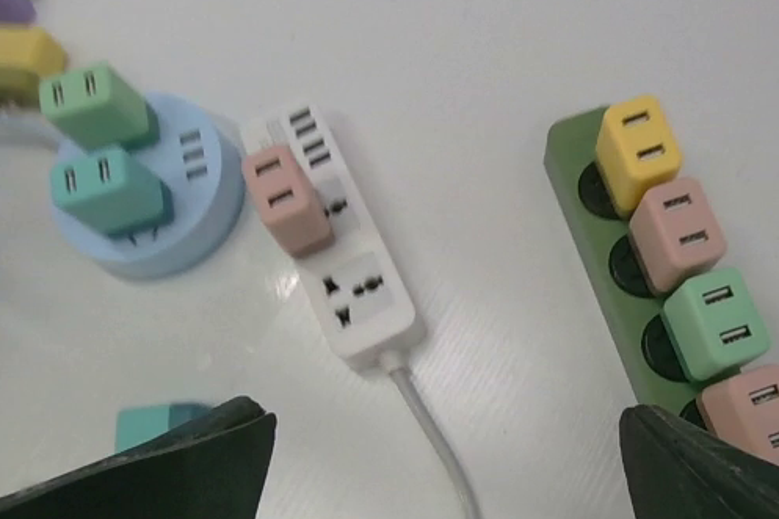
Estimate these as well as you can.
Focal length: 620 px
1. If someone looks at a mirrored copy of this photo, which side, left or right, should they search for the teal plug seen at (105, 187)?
Right.
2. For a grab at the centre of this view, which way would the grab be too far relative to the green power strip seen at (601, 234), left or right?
Left.
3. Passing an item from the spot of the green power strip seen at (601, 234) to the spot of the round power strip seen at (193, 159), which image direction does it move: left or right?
Left.
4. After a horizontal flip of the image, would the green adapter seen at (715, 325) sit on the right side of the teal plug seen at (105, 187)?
No.
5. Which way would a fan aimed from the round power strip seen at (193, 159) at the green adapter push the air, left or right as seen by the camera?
Right.
